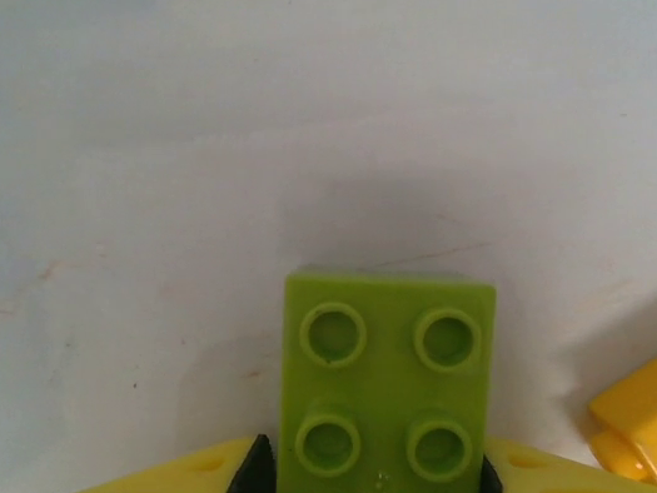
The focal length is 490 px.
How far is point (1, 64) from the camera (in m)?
0.086
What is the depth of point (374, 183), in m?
0.089
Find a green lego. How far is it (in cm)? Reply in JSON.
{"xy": [388, 350], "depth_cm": 7.2}
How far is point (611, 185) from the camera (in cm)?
9.0
